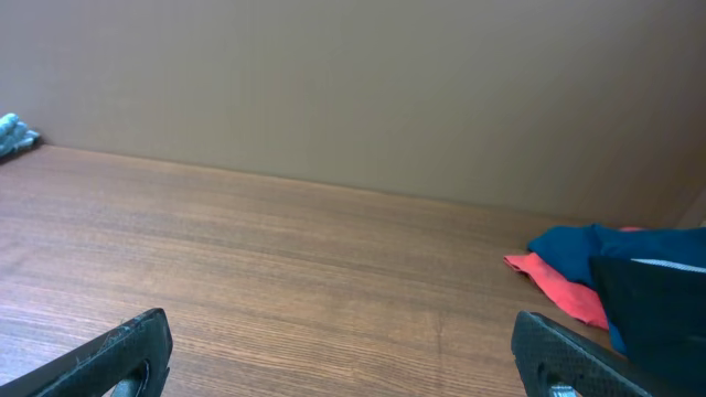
The lateral shift required before the jaws line up with the black garment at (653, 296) is 30 cm to the right.
The approach-axis offset between the TCP and the black garment is 21 cm.
